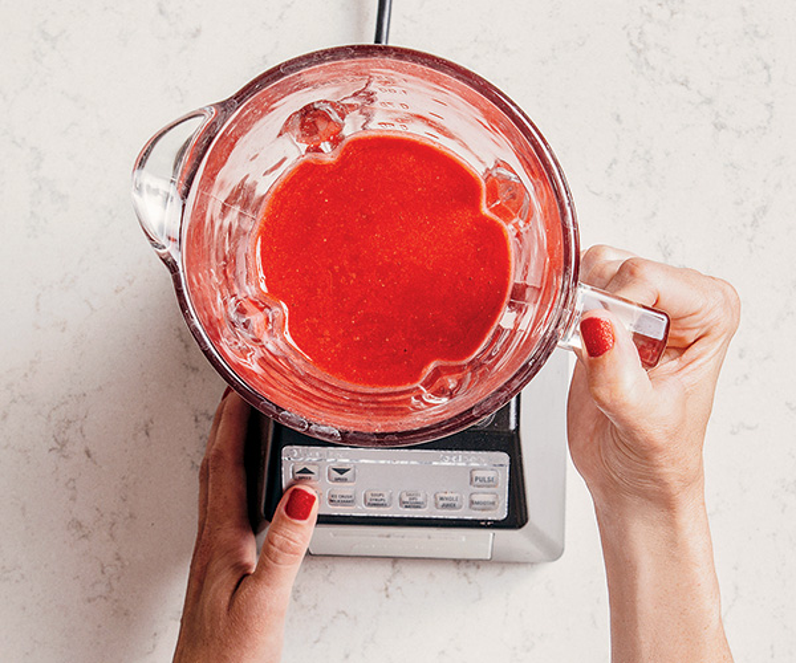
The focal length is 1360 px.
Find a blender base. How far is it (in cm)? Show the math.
Location: (431, 484)
Edge pixels: (251, 497), (564, 474)
Span in the image = sqrt((564 - 251)^2 + (497 - 474)^2) = 314 px
Actual span ≈ 16.3 cm
Distance = focal length * actual span / span in the image = 1360 * 16.3 / 314 = 70.6 cm
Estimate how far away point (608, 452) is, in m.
0.706
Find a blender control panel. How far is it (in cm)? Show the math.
Location: (403, 480)
Edge pixels: (281, 472), (507, 488)
Span in the image = sqrt((507 - 281)^2 + (488 - 472)^2) = 227 px
Actual span ≈ 11.6 cm
Distance = focal length * actual span / span in the image = 1360 * 11.6 / 227 = 69.5 cm
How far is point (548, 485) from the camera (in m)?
0.729
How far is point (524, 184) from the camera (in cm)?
62.8
